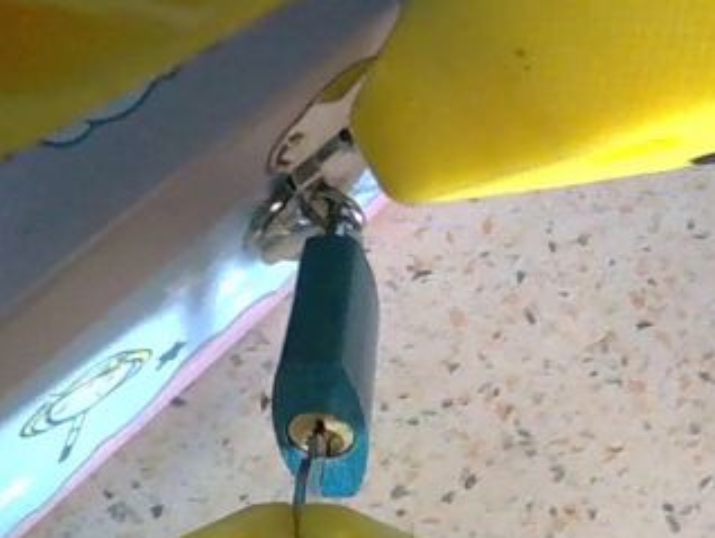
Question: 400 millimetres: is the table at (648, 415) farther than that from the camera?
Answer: no

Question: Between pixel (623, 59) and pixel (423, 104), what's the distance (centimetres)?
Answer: 2.7 centimetres

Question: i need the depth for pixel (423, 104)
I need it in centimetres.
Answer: 9.5 centimetres

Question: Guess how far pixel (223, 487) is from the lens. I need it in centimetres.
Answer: 14.9 centimetres

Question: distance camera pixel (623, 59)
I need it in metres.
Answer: 0.072 metres

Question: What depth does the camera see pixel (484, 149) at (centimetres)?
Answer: 9.0 centimetres

